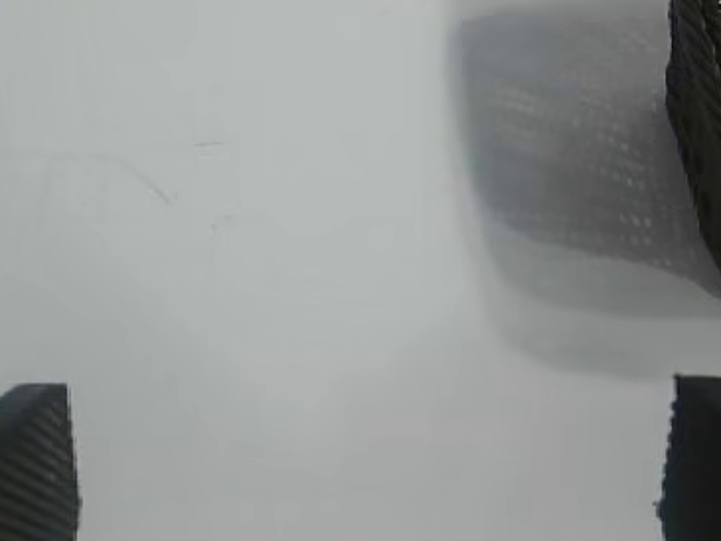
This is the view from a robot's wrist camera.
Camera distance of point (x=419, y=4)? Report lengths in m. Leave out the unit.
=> 0.510
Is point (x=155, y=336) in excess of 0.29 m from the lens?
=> Yes.
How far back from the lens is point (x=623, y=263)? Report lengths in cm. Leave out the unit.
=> 42.4
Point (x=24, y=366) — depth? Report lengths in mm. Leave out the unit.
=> 386
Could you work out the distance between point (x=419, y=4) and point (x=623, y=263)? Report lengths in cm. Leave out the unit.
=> 17.6
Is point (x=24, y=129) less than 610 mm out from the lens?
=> Yes.
